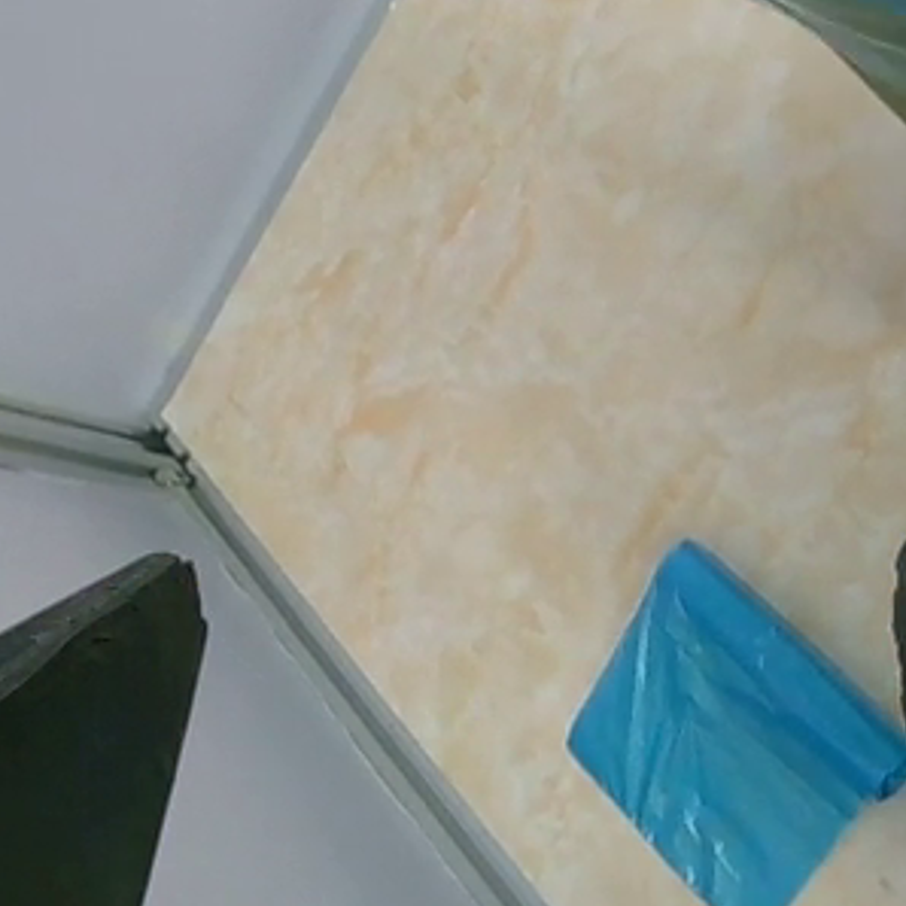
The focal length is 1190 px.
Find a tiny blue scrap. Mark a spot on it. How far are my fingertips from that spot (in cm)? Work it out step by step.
Where the fingertips would meet: pixel (539, 583), depth ≈ 14.9 cm
Tiny blue scrap: pixel (731, 740), depth ≈ 44.0 cm
Ahead = object depth - fingertip depth = 44.0 - 14.9 = 29.1 cm
Right of the fingertips ≈ 7.3 cm
Down from the fingertips ≈ 9.6 cm
Total distance = √(ahead² + right² + down²) = √(29.1² + 7.3² + 9.6²) = 31.5 cm
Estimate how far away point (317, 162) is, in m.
0.68
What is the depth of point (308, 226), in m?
0.67
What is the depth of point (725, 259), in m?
0.49
